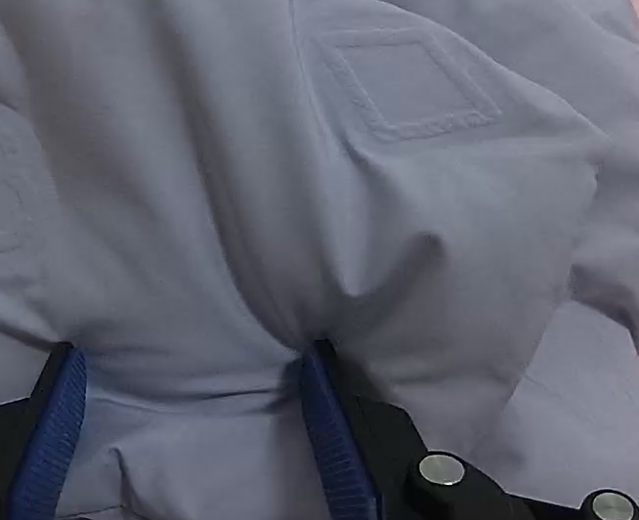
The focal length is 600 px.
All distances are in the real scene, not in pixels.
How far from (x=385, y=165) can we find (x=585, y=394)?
0.074 m

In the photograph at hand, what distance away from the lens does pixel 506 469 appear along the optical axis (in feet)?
0.389

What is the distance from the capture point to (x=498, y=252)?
11.2cm

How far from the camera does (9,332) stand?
0.107m

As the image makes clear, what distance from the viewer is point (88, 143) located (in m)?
0.108

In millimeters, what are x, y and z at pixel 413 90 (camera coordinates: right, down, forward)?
(20, -34, 121)

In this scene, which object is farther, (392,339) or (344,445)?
(392,339)

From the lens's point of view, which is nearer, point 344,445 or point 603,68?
point 344,445

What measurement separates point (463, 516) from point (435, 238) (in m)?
0.051

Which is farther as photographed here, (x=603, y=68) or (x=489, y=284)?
(x=603, y=68)

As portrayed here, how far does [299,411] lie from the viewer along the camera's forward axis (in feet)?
0.390

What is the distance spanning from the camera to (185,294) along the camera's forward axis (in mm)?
112

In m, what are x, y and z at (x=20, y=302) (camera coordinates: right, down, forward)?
(-0.058, 0.009, 0.107)

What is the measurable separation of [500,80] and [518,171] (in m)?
0.021

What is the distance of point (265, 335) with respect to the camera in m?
0.117

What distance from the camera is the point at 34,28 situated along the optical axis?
0.340 ft

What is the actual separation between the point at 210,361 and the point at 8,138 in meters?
0.061

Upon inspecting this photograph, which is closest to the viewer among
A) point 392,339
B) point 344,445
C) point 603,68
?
point 344,445

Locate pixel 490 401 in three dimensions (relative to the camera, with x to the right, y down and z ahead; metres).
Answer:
(0.035, 0.028, 0.117)

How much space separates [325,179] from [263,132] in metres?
0.014

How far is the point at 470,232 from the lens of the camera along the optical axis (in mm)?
110

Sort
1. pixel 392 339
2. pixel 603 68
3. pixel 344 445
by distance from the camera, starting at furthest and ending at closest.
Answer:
pixel 603 68, pixel 392 339, pixel 344 445

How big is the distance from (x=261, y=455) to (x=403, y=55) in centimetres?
8.7
